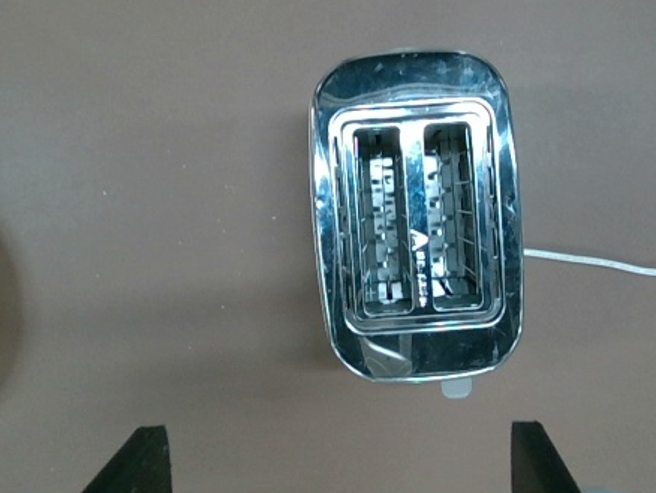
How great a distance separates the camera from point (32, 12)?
62.7 centimetres

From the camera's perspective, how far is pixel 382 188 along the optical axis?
0.493m

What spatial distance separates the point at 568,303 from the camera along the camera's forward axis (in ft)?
1.959

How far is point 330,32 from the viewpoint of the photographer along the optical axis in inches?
23.51

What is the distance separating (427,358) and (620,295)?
283 mm

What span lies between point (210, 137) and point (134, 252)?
0.486 ft

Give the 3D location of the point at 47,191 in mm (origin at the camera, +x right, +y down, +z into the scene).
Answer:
(-298, -60, 642)

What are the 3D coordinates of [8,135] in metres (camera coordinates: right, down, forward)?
(-0.339, -0.119, 0.641)

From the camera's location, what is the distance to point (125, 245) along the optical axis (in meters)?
0.639

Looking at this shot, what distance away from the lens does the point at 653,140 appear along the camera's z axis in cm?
57.3

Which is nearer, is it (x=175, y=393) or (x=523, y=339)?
(x=523, y=339)

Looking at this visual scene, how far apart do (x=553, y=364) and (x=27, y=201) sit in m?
0.589

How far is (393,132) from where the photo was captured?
0.429 m

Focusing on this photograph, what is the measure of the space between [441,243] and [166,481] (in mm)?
338

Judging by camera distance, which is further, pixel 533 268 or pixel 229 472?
pixel 229 472

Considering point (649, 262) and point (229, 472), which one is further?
point (229, 472)

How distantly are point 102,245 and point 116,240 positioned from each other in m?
0.015

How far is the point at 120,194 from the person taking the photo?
0.635m

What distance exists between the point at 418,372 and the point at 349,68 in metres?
0.233

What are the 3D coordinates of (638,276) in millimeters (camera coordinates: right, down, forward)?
(329, 32, 587)

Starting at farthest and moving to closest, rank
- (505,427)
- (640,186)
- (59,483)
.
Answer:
(59,483) → (505,427) → (640,186)

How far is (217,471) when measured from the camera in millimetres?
650

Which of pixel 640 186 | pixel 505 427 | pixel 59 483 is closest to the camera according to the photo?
pixel 640 186
